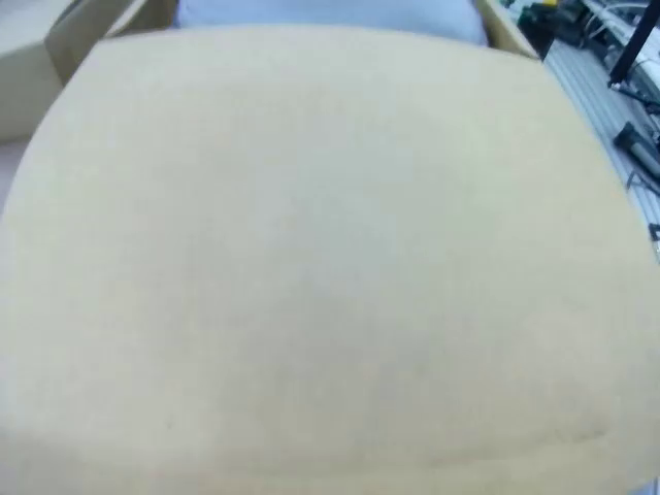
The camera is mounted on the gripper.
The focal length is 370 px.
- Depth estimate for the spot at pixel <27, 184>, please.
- The spot at pixel <27, 184> appears at a camera distance of 0.101 m.
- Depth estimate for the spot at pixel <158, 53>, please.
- The spot at pixel <158, 53> appears at a camera distance of 0.141 m.
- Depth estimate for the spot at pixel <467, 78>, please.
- The spot at pixel <467, 78> appears at a camera distance of 0.149 m.
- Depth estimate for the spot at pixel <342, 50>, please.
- The spot at pixel <342, 50> appears at a camera distance of 0.149 m.
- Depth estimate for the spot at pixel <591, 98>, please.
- The spot at pixel <591, 98> appears at a camera distance of 0.575 m.
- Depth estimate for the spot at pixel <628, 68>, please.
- The spot at pixel <628, 68> appears at a camera distance of 0.392 m.
